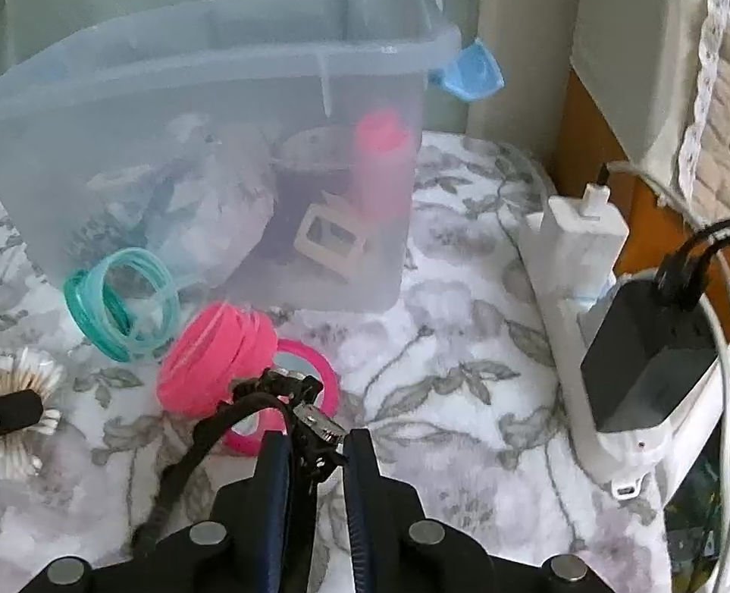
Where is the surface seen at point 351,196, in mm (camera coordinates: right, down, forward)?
(-6, -47, 215)

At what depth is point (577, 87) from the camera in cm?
33.3

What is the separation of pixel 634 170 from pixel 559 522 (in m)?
0.20

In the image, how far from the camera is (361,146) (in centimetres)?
19.3

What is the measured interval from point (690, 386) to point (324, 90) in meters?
0.20

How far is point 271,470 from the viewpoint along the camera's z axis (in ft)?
0.32

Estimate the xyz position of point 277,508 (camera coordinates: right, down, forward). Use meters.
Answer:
(-0.017, 0.043, 0.087)

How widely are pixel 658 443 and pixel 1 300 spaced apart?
0.46m

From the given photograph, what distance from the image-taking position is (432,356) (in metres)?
0.26

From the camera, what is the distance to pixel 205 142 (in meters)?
0.19

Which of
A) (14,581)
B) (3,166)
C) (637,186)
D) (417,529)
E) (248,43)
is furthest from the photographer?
(248,43)

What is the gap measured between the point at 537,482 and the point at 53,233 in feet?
1.04

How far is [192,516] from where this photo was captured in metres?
0.19

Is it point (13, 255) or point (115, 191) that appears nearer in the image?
point (115, 191)

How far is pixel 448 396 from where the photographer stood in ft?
0.78

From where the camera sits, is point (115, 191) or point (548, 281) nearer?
point (115, 191)

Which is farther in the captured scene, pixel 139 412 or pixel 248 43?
pixel 248 43

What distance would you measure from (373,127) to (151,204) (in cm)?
12.4

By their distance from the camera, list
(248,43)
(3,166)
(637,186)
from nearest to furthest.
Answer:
(3,166), (637,186), (248,43)

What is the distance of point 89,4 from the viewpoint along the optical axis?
318mm

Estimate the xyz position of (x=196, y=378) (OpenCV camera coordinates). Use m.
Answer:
(-0.075, 0.036, 0.197)

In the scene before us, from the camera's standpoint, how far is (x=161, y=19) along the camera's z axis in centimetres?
30.7

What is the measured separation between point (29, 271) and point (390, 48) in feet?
1.12
